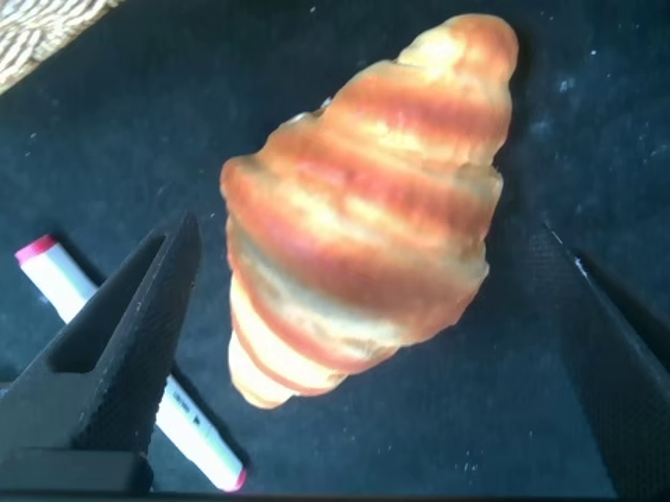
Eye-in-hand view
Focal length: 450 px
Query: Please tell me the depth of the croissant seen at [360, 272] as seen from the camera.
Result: About 11.6 cm from the camera.
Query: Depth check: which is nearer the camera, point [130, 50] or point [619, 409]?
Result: Looks like point [619, 409].
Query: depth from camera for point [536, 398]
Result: About 18.4 cm from the camera.
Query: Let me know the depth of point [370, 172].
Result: Point [370, 172] sits about 11.3 cm away.
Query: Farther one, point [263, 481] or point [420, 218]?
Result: Point [263, 481] is deeper.
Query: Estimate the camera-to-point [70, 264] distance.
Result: 17.7 cm from the camera.
